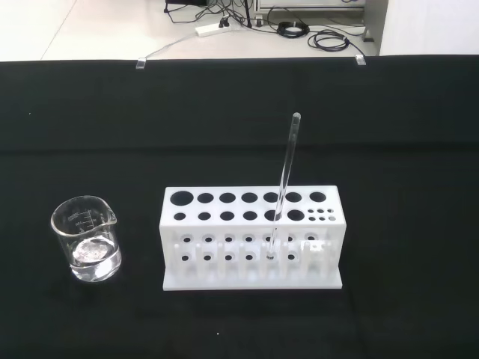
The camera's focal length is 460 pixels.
Compute the depth of the white test tube rack in camera coordinates. (Unit: centimeters) Answer: 55.8
Compute the depth of the rod in camera coordinates. (Unit: centimeters) Answer: 45.1
What does the white test tube rack measure across? (Unit: centimeters) Answer: 13.1
Looking at this picture, how long is the white test tube rack? (Unit: centimeters) Answer: 22.8
